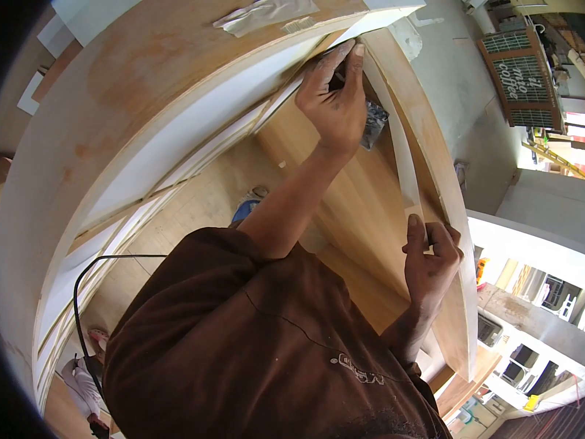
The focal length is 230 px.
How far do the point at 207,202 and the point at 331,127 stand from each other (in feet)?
3.533

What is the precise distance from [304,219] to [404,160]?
0.161 m

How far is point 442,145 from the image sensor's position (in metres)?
0.247

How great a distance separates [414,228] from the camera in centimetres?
25.4

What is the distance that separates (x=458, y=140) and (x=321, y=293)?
241.7cm

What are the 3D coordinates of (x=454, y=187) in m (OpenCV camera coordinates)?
(0.241, -0.048, 0.269)

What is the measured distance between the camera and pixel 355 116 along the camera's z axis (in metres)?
0.238

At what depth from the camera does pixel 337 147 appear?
267mm

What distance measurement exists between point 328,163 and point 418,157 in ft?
0.404

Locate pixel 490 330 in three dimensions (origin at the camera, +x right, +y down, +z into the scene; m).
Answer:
(2.365, 1.408, 1.681)

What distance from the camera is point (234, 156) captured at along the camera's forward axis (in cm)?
116.3

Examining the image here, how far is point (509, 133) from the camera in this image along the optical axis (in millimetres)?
1914

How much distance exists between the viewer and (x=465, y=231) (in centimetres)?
30.7

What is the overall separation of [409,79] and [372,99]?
5.7cm

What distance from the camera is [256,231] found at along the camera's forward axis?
0.322 metres

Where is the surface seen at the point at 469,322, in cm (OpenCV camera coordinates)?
(46.8, 28.9, 41.7)

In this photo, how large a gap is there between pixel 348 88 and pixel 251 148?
3.268 feet

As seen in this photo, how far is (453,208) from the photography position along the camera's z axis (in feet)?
0.914
